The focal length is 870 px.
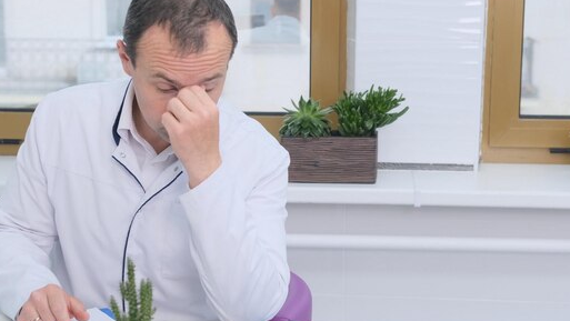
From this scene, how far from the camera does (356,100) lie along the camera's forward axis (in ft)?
7.58

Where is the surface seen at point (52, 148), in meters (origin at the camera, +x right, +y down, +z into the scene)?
(-0.48, -0.03, 1.77)

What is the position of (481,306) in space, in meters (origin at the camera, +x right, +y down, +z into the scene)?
(0.53, 0.40, 2.36)

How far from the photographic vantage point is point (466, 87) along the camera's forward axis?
240cm

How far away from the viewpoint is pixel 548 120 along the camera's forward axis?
2543mm

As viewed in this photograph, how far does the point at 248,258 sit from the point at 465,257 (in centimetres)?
100

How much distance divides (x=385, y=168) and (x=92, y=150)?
1008 mm

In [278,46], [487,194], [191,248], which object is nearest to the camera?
[191,248]

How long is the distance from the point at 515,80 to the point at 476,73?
201mm

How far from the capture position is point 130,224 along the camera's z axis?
169cm

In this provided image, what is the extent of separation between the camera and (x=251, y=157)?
1739 mm

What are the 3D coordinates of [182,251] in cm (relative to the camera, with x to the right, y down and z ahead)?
(-20, 18, 170)

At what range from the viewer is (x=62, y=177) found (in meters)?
1.75

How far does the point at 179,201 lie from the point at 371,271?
89 cm

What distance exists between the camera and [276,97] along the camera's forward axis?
2627 mm

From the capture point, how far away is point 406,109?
2.28 meters

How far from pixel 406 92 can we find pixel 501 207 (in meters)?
0.42

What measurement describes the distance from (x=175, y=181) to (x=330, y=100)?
1003 millimetres

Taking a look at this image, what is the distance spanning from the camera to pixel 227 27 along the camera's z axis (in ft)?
5.22

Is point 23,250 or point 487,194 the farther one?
point 487,194

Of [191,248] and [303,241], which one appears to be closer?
[191,248]

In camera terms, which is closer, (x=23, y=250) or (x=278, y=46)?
(x=23, y=250)

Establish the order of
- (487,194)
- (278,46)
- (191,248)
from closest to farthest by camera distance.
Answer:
(191,248), (487,194), (278,46)
